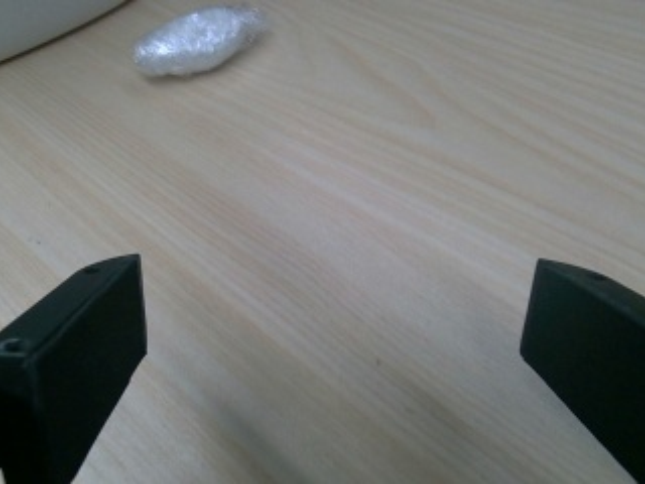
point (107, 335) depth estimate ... 73 mm
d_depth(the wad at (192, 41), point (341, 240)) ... 30 mm
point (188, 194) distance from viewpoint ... 156 mm
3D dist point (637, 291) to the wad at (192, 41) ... 184 mm
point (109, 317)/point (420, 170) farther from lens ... Point (420, 170)
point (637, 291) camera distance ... 142 mm
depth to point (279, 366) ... 127 mm
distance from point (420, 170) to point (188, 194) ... 85 mm
